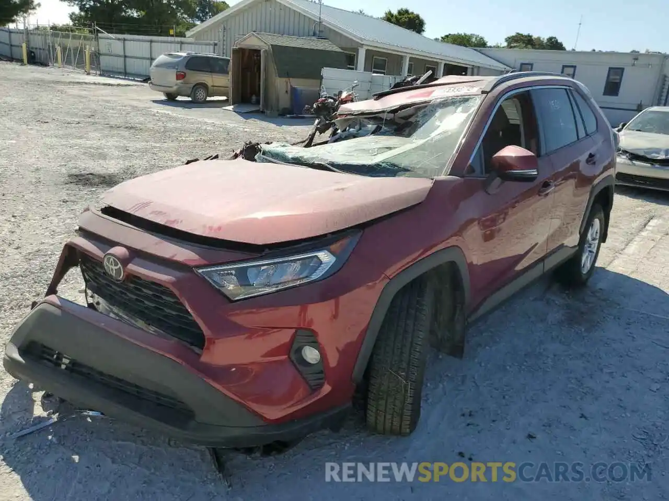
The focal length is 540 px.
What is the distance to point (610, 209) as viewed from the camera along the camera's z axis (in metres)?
4.93

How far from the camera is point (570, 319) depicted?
13.7ft

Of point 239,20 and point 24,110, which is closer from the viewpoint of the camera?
point 24,110

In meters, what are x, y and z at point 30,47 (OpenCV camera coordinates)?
(-22.80, -15.24, 40.28)

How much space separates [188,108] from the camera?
17.5m

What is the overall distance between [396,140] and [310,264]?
58.2 inches

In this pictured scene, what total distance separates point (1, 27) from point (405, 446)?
174 feet

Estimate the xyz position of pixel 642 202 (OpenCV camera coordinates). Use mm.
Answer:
(5020, -788, 8766)

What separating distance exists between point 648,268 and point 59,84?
2326 cm

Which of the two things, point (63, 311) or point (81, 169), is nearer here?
point (63, 311)

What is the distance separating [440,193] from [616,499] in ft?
5.23

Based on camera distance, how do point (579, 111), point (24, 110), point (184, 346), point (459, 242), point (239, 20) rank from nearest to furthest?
point (184, 346) → point (459, 242) → point (579, 111) → point (24, 110) → point (239, 20)

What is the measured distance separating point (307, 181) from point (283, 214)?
51 centimetres

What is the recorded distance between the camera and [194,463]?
244cm

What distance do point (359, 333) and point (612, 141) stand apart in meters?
3.71

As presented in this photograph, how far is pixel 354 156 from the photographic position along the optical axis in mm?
3156

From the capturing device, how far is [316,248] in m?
2.13

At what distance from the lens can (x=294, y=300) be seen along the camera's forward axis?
204cm

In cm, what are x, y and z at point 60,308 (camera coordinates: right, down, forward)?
(-115, 24, 227)

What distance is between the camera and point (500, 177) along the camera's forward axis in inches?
116

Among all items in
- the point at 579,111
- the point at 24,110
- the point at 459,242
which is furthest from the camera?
the point at 24,110

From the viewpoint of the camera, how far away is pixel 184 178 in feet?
9.39

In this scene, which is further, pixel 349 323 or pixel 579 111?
pixel 579 111
